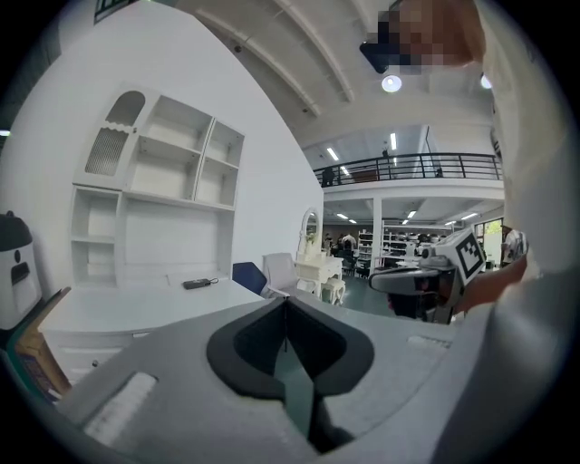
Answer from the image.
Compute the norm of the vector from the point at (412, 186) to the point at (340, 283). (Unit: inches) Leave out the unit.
134.7
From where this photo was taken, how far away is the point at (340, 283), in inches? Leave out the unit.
81.5
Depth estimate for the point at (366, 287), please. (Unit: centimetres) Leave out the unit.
314.4
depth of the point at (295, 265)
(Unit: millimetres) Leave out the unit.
1858
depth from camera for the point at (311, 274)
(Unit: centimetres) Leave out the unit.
169.5
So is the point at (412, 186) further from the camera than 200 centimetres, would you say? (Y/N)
Y
